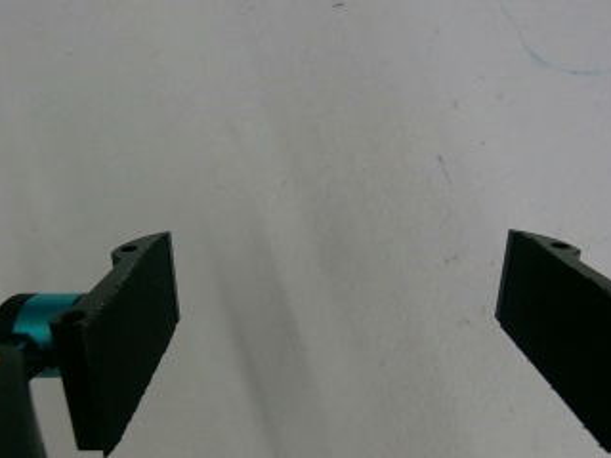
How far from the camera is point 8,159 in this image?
168 millimetres

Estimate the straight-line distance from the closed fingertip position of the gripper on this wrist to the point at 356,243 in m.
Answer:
0.070

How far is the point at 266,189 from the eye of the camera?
0.179 metres

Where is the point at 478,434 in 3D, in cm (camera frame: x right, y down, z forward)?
(7.3, 8.7, 17.8)

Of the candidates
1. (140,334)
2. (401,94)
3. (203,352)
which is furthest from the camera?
(401,94)

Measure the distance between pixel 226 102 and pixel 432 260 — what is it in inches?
4.51

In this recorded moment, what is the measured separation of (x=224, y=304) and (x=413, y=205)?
9.3cm

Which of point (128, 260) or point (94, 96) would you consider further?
point (94, 96)

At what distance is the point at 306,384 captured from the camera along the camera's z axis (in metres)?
0.172

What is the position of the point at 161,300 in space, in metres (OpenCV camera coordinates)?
(-0.032, 0.016, 0.091)

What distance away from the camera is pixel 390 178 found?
0.186 meters

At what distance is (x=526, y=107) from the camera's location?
0.648 feet

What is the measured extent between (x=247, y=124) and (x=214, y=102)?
0.69 inches

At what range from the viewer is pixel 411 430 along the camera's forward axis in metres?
0.175

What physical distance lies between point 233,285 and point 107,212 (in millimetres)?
61

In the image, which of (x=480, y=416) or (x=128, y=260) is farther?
(x=480, y=416)

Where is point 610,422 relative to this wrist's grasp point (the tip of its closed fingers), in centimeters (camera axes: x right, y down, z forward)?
(4.6, 2.6, -4.2)

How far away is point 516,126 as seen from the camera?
19.6cm

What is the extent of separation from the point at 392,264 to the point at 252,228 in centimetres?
6.2

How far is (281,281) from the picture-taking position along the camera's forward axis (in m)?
0.176

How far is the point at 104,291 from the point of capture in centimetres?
6.9

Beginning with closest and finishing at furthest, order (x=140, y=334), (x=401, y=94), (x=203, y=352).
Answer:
(x=140, y=334)
(x=203, y=352)
(x=401, y=94)

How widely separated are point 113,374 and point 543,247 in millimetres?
86

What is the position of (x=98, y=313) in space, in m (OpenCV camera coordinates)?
(-0.032, 0.013, 0.063)

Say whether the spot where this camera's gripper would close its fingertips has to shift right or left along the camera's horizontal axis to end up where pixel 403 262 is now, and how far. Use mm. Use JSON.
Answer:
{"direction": "right", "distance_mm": 37}

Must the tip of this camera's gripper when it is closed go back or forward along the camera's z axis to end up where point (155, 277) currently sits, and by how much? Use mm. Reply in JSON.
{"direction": "back", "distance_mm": 23}
